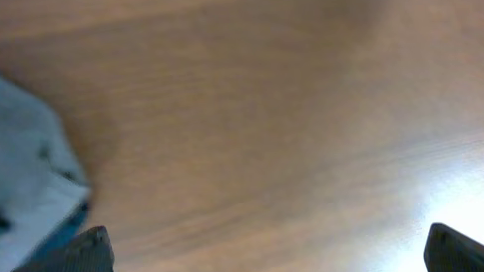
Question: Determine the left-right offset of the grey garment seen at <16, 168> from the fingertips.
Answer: 8.9 in left.

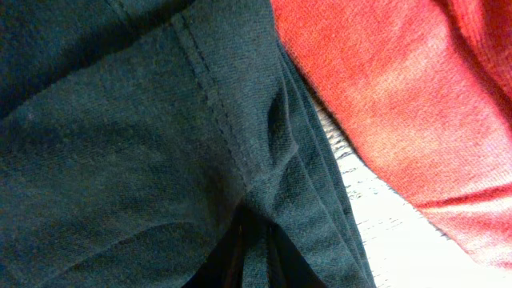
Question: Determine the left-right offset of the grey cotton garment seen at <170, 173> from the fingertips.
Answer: 1.1 in left.

